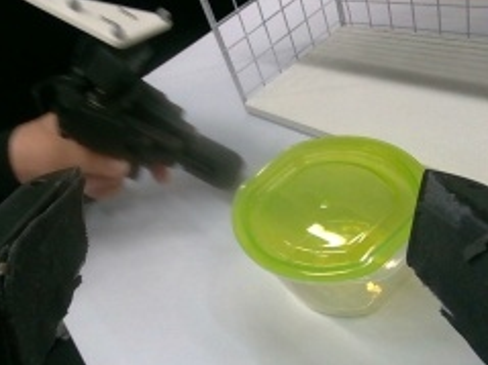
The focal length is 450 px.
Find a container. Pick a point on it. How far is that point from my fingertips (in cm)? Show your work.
Where the fingertips would meet: at (238, 201), depth ≈ 11.2 cm
Container: at (323, 211), depth ≈ 24.1 cm
Forward = object depth − fingertip depth = 24.1 − 11.2 = 12.9 cm
Right of the fingertips ≈ 5.7 cm
Down from the fingertips ≈ 1.3 cm
Distance = √(forward² + right² + down²) = √(12.9² + 5.7² + 1.3²) = 14.2 cm
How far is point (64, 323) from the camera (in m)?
0.33
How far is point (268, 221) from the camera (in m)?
0.25
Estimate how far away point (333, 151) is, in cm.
26.6
